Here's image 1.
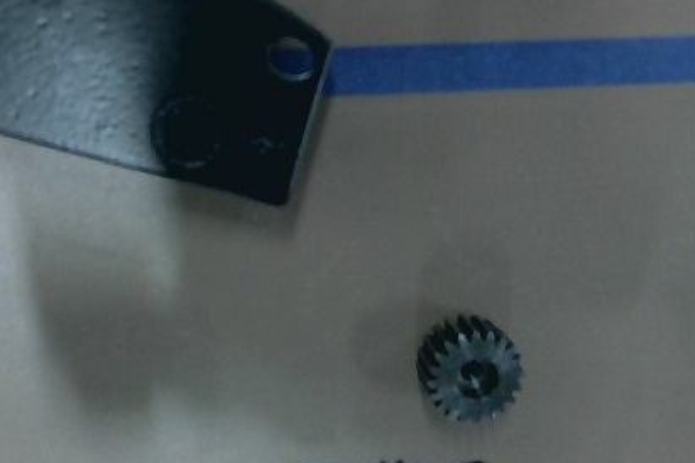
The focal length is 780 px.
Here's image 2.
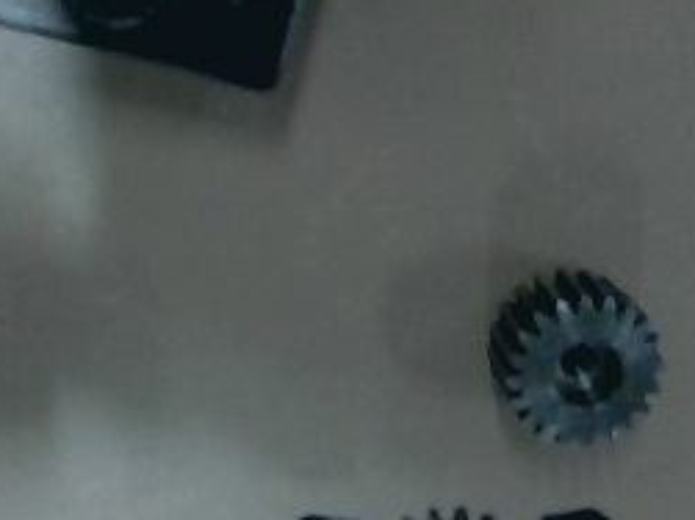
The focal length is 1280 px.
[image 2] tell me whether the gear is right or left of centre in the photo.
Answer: right
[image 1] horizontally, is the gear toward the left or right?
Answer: right
